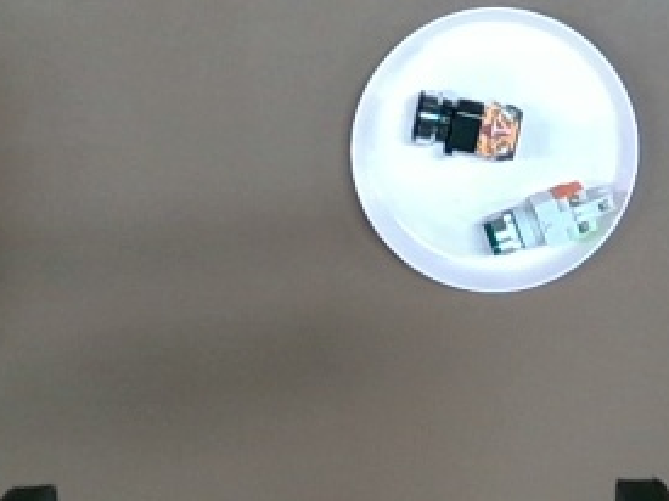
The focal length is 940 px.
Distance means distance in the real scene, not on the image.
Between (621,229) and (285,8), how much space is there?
268mm

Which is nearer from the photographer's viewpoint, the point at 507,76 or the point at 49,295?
the point at 507,76

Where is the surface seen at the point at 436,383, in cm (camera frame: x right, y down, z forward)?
(7.1, 9.0, 65.5)

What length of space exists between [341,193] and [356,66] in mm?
85

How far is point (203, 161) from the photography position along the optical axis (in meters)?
0.641

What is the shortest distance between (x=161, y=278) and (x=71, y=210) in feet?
0.253

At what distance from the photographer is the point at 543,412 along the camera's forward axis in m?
0.651

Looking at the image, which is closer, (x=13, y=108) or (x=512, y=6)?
(x=512, y=6)

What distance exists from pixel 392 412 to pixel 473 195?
0.161 meters

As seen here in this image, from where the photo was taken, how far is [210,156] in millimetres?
640

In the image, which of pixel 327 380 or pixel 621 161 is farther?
pixel 327 380

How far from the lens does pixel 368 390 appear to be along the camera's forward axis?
0.661m

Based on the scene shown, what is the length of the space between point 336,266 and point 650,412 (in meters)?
0.237

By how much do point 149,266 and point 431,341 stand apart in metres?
0.200

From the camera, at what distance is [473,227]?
2.057ft

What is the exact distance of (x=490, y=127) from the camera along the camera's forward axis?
1.993 feet

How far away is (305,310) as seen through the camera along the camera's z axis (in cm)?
65.4

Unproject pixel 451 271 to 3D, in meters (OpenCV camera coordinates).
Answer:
(0.078, 0.013, 0.627)

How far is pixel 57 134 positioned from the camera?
0.648m

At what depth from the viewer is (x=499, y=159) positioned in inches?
24.21

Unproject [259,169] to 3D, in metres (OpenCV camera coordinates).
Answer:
(-0.050, -0.056, 0.638)
